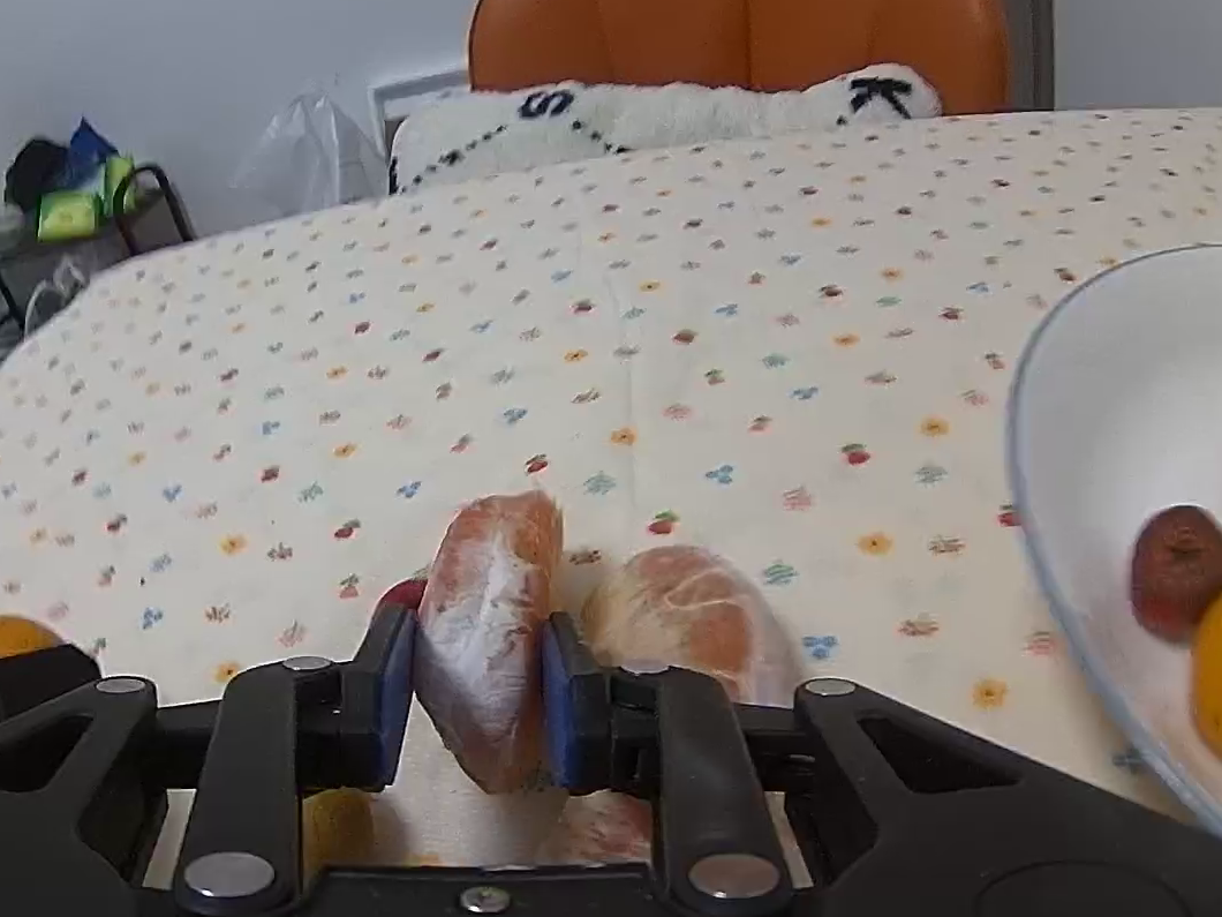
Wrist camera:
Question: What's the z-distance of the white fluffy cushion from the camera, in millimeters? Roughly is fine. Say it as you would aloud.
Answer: seven hundred five millimetres

